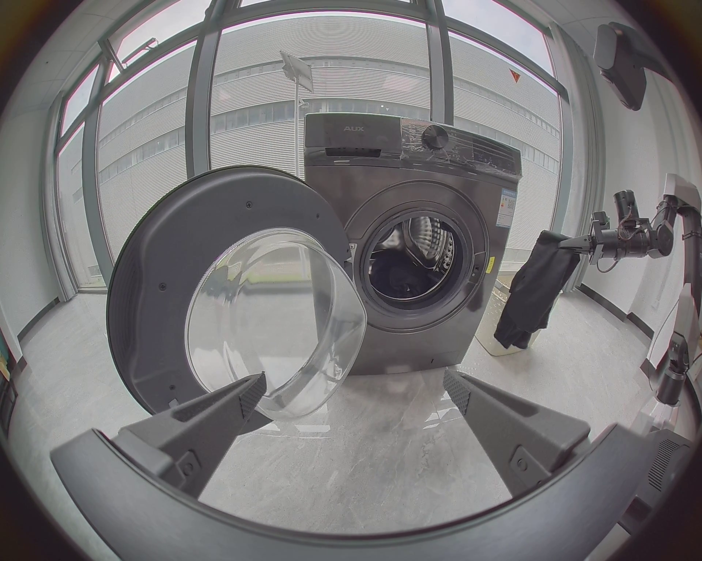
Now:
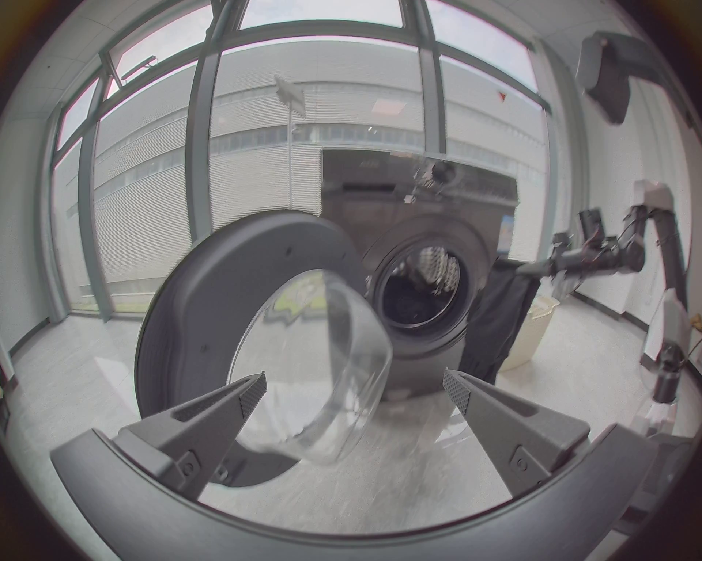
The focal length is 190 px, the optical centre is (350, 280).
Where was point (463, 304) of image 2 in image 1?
[456, 279]
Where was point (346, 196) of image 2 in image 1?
[329, 161]
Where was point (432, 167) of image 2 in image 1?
[423, 132]
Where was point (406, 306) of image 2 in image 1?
[399, 279]
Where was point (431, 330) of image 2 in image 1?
[422, 305]
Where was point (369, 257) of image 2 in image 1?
[355, 223]
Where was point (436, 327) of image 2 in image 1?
[428, 303]
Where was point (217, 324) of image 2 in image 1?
[176, 265]
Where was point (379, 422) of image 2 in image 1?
[366, 394]
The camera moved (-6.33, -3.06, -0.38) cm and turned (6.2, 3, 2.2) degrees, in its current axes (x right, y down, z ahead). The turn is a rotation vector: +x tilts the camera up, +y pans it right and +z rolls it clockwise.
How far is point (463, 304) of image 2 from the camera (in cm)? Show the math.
Match in image 1: (456, 279)
Lens distortion: too large to triangulate
Depth by eye ~ 54.6 cm
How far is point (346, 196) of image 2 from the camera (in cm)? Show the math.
Match in image 1: (329, 161)
Lens distortion: too large to triangulate
Depth by eye ~ 39.9 cm
